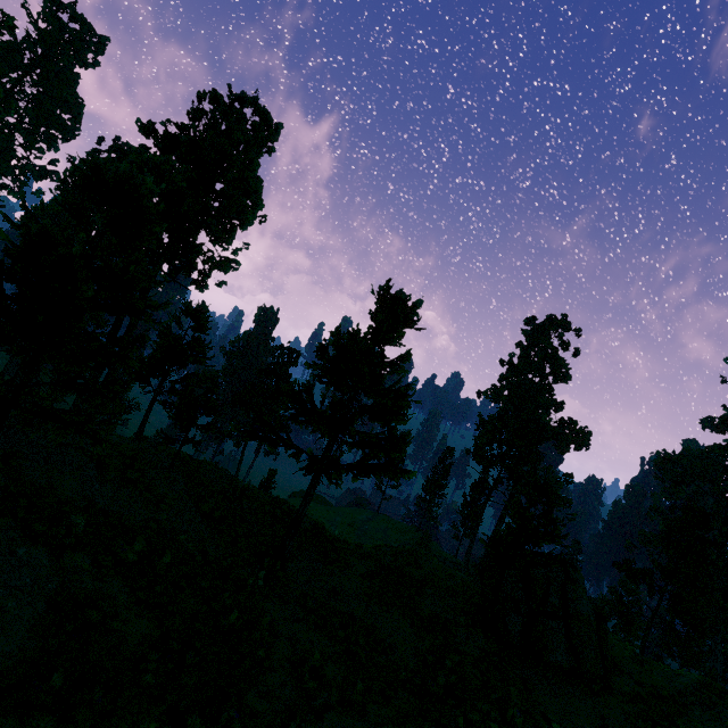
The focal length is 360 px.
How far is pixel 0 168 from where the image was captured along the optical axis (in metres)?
64.0

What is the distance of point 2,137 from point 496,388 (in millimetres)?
91393

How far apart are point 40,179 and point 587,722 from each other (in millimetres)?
90045

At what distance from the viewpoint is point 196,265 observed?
25484 mm

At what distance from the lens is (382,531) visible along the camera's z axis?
62.8 metres

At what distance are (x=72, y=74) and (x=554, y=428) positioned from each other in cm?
9633

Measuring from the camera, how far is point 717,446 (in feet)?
196

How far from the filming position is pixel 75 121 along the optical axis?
63.8 meters

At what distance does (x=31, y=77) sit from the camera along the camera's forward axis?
58.7 metres

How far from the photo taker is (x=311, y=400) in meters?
13.0

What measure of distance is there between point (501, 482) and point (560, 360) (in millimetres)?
18326

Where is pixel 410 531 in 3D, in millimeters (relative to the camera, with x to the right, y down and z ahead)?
(8163, 29730, 64500)

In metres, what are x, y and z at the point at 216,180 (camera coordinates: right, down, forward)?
(-9.86, -12.30, 24.38)

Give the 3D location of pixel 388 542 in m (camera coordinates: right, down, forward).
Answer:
(4.00, 29.10, 59.50)

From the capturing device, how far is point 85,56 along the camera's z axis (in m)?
63.3

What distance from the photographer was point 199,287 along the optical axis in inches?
979
